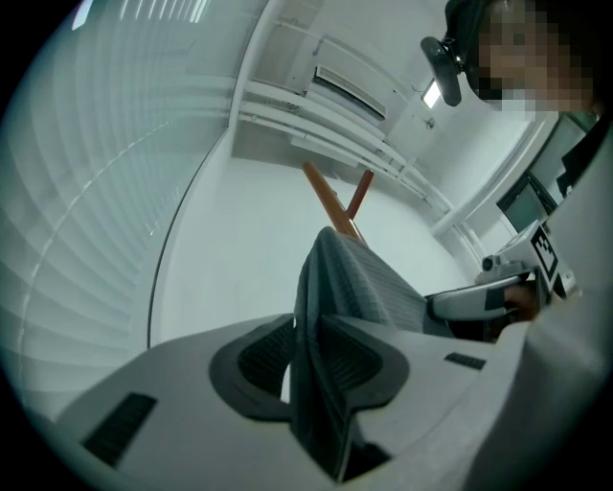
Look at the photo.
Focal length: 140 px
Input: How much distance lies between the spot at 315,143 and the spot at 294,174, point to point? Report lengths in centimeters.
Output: 40.4cm
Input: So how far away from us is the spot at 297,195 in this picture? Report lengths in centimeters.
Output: 95.2cm
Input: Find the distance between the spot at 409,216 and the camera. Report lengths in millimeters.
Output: 1618mm
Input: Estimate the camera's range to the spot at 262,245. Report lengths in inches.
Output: 25.0in
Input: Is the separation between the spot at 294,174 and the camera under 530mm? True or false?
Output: False
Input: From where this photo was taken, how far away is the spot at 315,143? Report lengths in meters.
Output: 1.171m
